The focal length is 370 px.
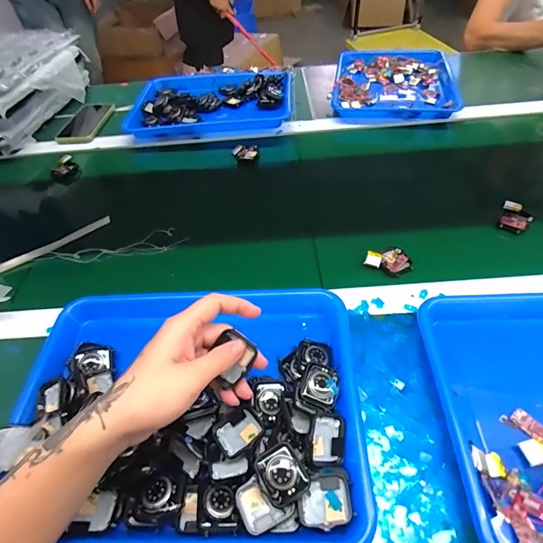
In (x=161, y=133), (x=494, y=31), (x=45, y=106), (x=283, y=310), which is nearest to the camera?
(x=283, y=310)

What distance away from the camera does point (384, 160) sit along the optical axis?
69.1 centimetres

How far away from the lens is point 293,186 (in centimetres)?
69.2

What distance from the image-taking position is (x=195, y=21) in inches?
68.08

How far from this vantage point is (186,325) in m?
0.297

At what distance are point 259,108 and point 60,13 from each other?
4.624ft

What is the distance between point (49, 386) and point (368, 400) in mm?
325

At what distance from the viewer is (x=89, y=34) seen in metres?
1.728

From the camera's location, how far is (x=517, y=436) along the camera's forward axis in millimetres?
333

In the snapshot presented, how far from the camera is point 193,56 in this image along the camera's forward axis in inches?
72.58

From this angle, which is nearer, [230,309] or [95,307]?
[230,309]

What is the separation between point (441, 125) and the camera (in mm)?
714

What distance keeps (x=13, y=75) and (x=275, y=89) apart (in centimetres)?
52.0

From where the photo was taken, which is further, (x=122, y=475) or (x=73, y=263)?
(x=73, y=263)

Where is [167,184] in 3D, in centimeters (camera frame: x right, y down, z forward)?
(-19.9, -16.7, 70.5)

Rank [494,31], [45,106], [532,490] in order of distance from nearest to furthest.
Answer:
[532,490] → [45,106] → [494,31]

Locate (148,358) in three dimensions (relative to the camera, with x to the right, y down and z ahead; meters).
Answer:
(-0.093, 0.066, 0.279)

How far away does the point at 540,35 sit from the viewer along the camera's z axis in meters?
0.828

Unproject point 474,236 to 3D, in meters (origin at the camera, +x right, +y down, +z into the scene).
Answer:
(0.284, -0.048, 0.515)

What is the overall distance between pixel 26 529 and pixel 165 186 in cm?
56.6

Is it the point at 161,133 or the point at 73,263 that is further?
the point at 161,133

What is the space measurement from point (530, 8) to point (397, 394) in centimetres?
108.7

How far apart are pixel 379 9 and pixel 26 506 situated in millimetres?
2761
